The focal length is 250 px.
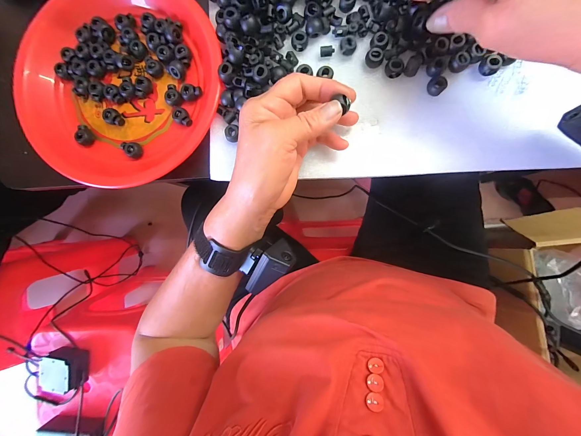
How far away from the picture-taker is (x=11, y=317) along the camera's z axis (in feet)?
2.22

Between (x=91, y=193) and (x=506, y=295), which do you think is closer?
(x=506, y=295)

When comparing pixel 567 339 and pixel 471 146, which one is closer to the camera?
pixel 471 146

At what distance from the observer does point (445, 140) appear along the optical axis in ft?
0.83

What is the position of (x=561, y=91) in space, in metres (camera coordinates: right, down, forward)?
(0.255, -0.118, 0.235)

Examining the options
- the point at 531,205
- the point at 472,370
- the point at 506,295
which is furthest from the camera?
the point at 531,205

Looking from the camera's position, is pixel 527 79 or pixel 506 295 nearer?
pixel 527 79

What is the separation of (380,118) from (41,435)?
3.030ft

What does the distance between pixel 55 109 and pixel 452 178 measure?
518 mm

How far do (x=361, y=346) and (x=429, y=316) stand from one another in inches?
2.88

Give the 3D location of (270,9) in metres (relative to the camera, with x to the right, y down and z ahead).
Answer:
(-0.020, -0.210, 0.252)

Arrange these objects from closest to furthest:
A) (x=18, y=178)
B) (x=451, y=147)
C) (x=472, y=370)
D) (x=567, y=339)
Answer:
(x=472, y=370) < (x=451, y=147) < (x=18, y=178) < (x=567, y=339)

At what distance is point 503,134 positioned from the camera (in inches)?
9.75

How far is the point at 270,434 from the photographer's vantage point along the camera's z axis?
0.18 metres

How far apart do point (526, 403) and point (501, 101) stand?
0.25 metres

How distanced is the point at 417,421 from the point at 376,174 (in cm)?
21.0

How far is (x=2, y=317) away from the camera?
654mm

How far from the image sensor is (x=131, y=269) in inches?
39.59

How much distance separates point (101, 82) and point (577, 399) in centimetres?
50.2

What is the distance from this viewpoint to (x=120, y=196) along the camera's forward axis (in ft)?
3.63

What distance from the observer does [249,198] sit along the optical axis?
208 millimetres

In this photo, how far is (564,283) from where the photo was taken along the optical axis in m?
0.42

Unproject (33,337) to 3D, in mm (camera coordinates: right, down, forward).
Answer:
(-634, 294, 616)
